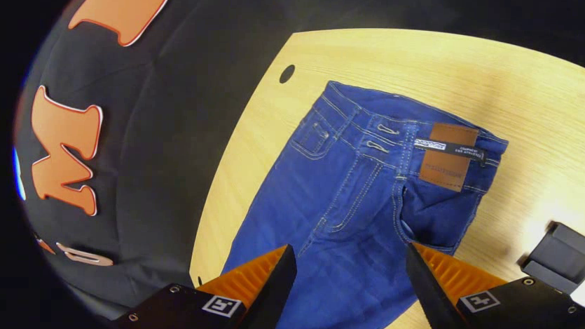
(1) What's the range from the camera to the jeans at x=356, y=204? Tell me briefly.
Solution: Depth: 0.239m.
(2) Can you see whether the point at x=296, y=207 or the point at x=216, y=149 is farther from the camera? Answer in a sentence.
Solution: The more distant is the point at x=216, y=149.
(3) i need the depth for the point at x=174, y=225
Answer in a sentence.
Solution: It's about 0.699m away.
